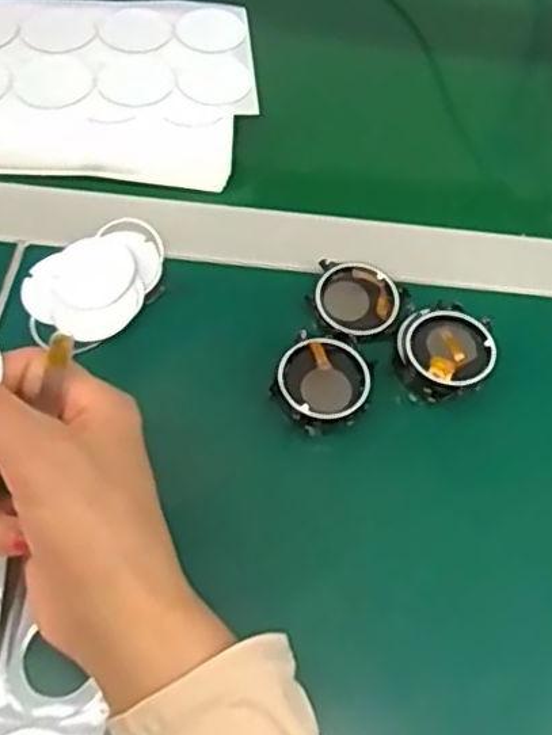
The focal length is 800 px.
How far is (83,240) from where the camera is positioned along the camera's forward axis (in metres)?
0.438

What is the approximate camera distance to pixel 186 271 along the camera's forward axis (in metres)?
0.436

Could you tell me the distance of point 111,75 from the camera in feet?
1.504

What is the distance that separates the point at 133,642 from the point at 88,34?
1.164 feet

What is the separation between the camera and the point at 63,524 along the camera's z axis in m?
0.280

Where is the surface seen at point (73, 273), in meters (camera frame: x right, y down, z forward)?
(-0.104, -0.053, 0.426)

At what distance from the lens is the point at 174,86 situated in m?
0.456

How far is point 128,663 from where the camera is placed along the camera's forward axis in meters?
0.282

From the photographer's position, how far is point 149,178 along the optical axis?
0.465m

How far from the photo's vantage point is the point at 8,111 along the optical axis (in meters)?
0.442

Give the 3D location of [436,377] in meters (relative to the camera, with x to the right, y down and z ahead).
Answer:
(0.078, 0.002, 0.389)

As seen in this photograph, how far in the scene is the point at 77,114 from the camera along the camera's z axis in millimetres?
441

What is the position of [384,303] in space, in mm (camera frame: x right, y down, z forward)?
(59, -37, 427)
